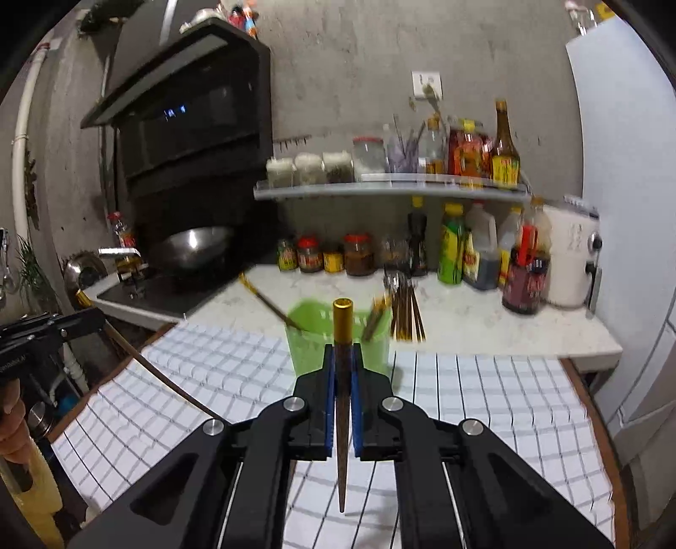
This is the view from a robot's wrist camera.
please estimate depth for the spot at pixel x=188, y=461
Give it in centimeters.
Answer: about 5.1 centimeters
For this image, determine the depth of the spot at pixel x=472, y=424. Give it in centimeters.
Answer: about 6.4 centimeters
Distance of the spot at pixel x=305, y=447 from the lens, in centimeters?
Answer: about 6.4 centimeters
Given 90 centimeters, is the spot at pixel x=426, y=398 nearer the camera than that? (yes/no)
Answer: yes
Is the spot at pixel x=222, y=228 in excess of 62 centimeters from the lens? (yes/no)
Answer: yes
